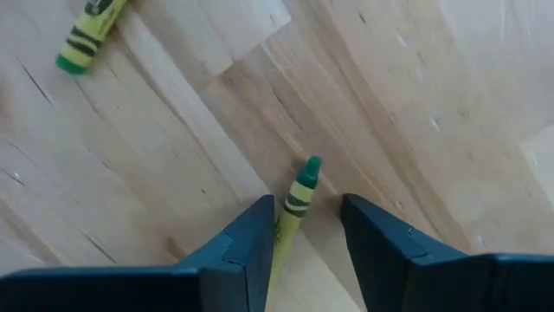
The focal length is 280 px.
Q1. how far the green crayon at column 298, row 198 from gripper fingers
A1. 0.012 m from the fingertips.

